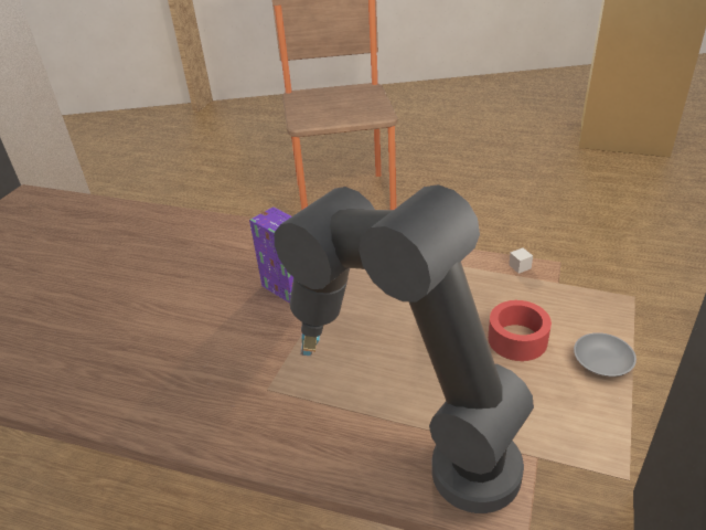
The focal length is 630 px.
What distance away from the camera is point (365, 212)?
75.2 centimetres

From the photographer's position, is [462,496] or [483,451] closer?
[483,451]

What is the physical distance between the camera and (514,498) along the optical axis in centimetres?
84.4

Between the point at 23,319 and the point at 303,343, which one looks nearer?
the point at 303,343

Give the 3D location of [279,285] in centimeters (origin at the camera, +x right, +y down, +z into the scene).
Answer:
(-13.9, 3.9, 120.3)

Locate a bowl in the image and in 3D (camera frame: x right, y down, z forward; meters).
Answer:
(605, 354), at (0.429, 0.153, 1.042)

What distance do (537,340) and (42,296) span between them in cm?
95.6

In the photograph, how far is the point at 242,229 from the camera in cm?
142.7

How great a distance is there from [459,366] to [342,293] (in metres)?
0.213

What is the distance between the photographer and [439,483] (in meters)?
0.846

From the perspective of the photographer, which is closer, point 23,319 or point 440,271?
point 440,271

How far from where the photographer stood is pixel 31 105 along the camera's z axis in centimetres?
191.4

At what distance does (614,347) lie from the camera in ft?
3.437

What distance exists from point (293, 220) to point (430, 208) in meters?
0.182

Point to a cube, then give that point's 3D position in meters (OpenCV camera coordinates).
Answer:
[521, 261], at (0.334, -0.008, 1.223)

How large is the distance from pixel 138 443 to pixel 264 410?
0.630 feet

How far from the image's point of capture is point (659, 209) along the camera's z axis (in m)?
2.670

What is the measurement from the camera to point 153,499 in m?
1.709

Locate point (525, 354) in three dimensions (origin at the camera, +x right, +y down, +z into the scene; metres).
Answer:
(0.291, 0.151, 1.040)
